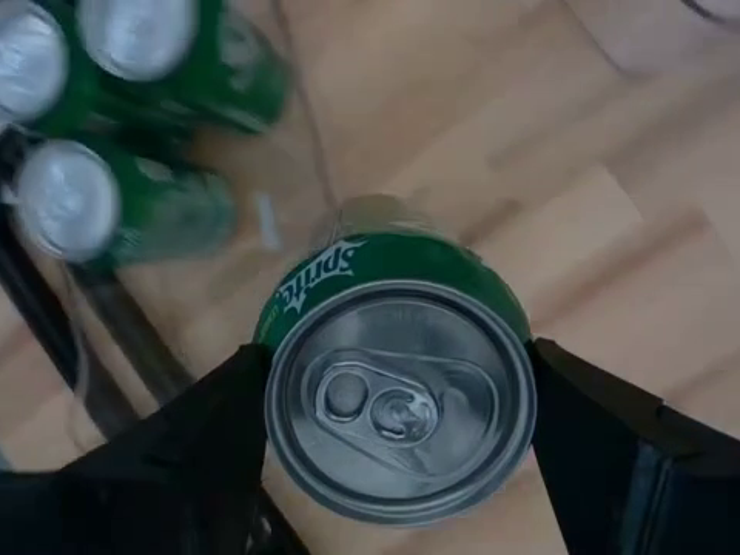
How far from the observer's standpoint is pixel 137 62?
21.1 cm

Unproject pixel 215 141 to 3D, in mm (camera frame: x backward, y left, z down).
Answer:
(-340, 108, -94)

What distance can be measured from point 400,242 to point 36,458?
0.410 metres

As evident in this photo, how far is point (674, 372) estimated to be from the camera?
310 mm

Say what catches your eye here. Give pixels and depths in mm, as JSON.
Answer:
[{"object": "green can", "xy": [398, 396], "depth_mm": 98}]

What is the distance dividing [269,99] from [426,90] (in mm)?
99

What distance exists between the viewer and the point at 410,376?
98mm

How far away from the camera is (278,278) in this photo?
341 millimetres

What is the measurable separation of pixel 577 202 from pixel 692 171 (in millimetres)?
65

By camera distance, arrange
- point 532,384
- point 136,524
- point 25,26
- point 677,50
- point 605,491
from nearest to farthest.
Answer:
1. point 136,524
2. point 605,491
3. point 532,384
4. point 25,26
5. point 677,50

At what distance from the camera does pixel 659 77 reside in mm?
299

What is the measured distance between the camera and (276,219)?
0.338 m

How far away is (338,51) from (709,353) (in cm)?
29.4

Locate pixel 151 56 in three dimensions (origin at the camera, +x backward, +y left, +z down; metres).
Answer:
(-0.210, 0.094, -0.096)

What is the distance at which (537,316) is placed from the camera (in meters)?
0.319

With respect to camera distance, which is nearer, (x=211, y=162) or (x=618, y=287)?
(x=618, y=287)

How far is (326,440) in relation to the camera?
0.328 ft

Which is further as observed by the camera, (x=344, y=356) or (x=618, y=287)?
(x=618, y=287)
